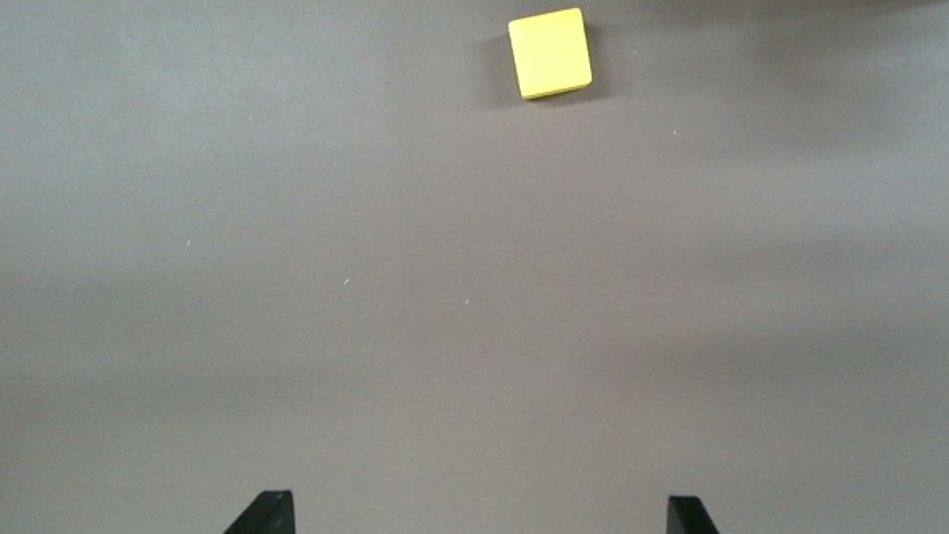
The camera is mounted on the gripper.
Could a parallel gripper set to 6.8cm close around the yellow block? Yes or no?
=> Yes
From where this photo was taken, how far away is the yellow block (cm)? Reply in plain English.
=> Approximately 42.6cm.
